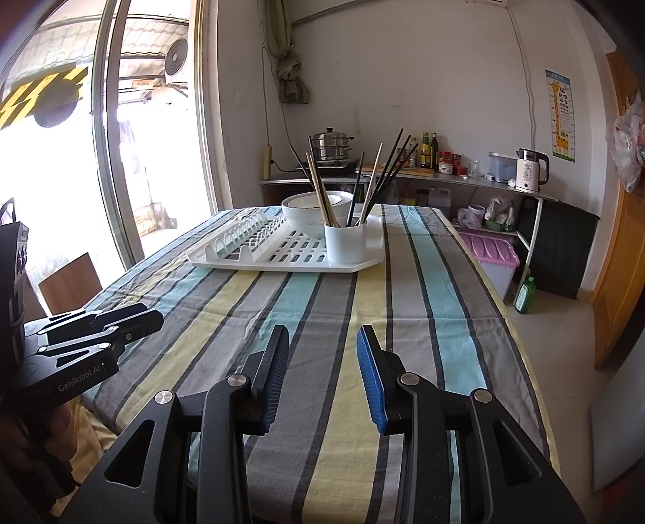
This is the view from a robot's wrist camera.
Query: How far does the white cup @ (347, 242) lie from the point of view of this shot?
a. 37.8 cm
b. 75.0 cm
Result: a
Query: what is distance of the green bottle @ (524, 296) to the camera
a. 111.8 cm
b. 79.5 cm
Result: a
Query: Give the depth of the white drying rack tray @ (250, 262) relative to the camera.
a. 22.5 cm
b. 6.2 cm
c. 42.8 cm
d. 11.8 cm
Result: c
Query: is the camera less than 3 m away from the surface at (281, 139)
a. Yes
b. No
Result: a
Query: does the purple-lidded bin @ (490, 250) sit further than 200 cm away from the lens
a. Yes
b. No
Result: b
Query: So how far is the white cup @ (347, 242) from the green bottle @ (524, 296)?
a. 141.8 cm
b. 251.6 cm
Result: a
